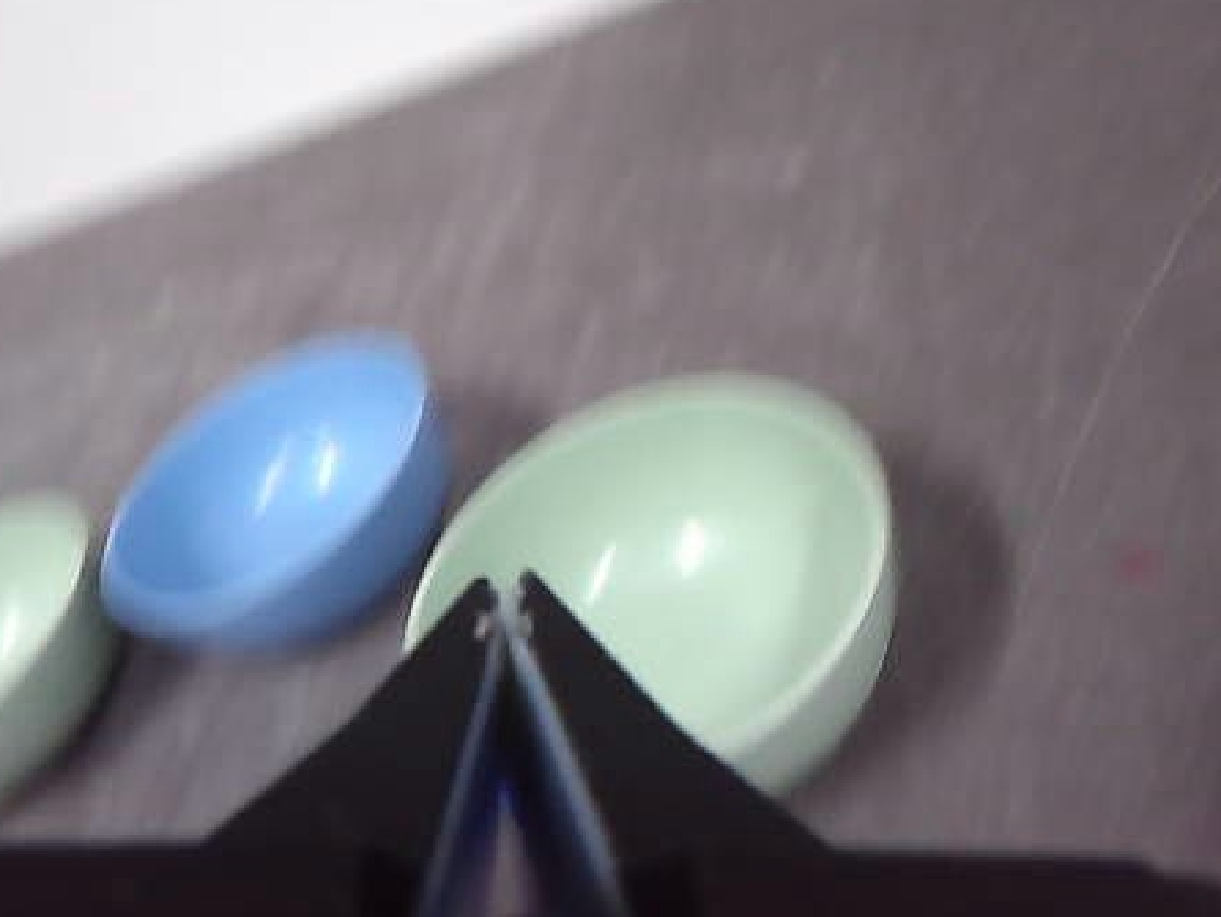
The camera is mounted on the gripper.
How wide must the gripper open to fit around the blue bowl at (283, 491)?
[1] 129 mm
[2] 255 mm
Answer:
1
